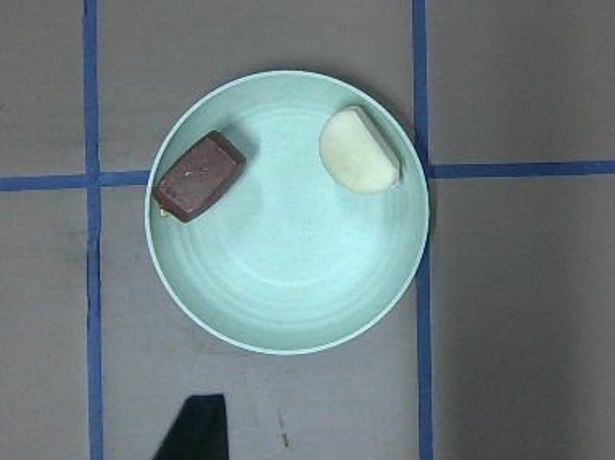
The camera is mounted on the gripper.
One of the buns width, in cm? 4.6
Can you tell how far the buns is from the camera, in cm? 51.0
